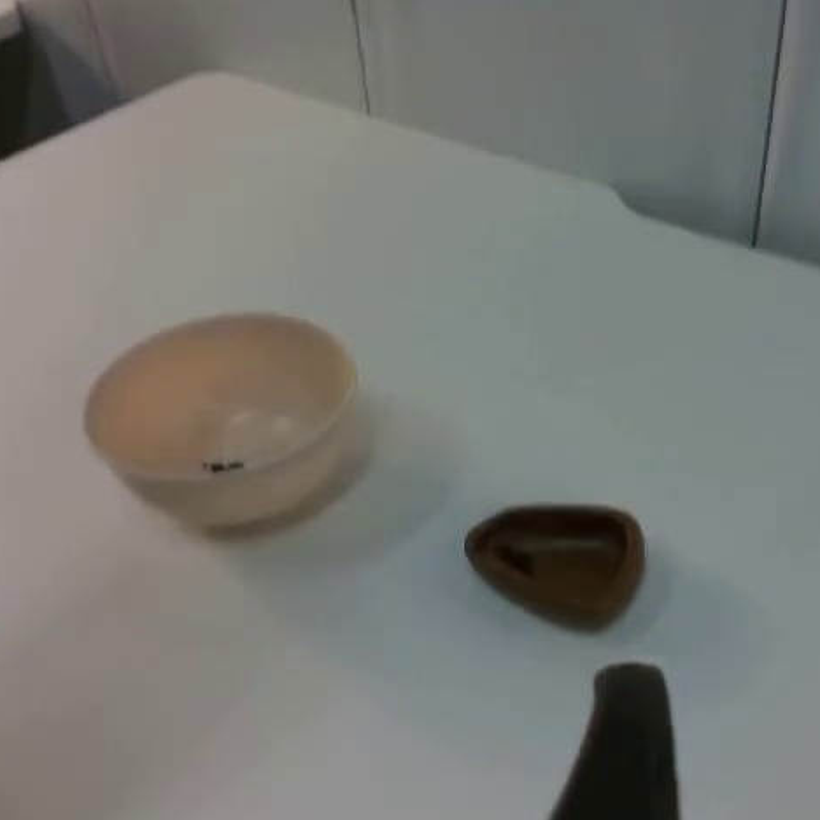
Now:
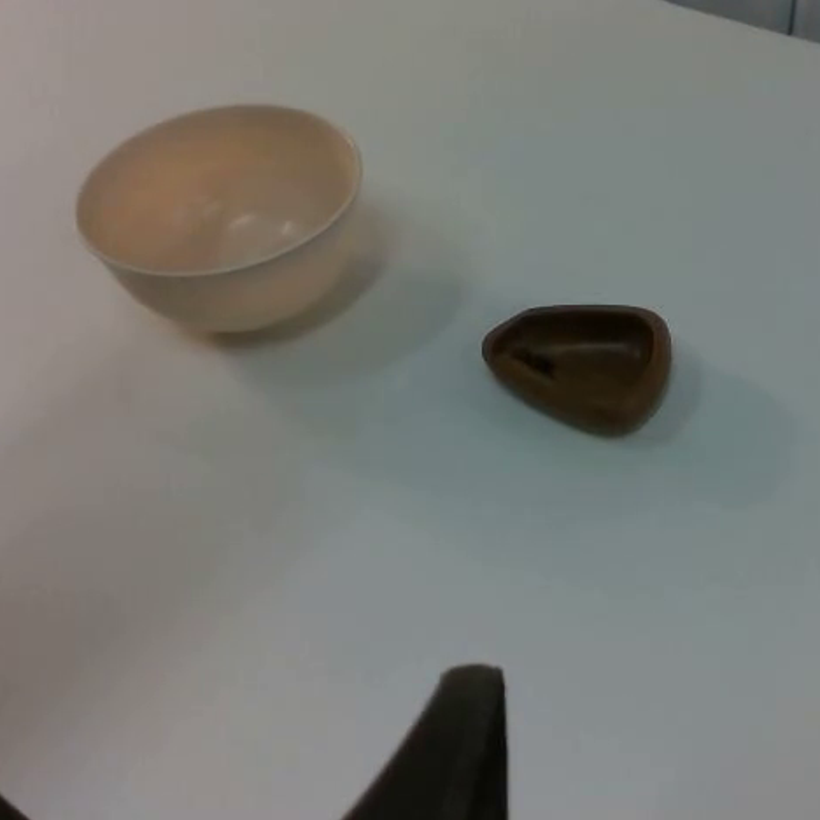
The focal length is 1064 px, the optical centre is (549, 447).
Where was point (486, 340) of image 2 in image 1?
[468, 537]
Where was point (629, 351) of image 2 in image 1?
[604, 549]
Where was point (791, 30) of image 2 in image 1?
[753, 238]
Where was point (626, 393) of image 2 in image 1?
[600, 591]
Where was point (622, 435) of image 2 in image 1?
[596, 631]
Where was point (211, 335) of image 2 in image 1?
[206, 529]
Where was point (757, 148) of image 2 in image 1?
[723, 350]
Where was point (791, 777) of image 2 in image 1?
out of view
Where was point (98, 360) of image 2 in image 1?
[96, 553]
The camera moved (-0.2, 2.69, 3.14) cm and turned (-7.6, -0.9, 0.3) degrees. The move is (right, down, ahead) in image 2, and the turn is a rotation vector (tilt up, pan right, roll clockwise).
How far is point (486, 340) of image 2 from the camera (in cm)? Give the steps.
Same point in image 1: (468, 537)
Lens distortion: small
Without the rotation = (468, 537) rotated by (7.6, 0.9, -0.3) degrees = (485, 396)
Parallax in y = 396 - 340 = 56 px
Pixels from centre = 396 - 447 = -51 px
Depth = (focal length * move down - pixels from centre * move ahead) / parallax = (1064 * 2.69 - (-51) * 3.14) / 56 = (2862.16 - (-160.14)) / 56 = 3022.3 / 56 = 54.0 cm
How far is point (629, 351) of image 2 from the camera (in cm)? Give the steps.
Same point in image 1: (604, 549)
Lens distortion: small
Without the rotation = (604, 549) rotated by (7.6, 0.9, -0.3) degrees = (621, 407)
Parallax in y = 407 - 351 = 56 px
Pixels from centre = 407 - 447 = -40 px
Depth = (focal length * move down - pixels from centre * move ahead) / parallax = (1064 * 2.69 - (-40) * 3.14) / 56 = (2862.16 - (-125.6)) / 56 = 2987.76 / 56 = 53.4 cm
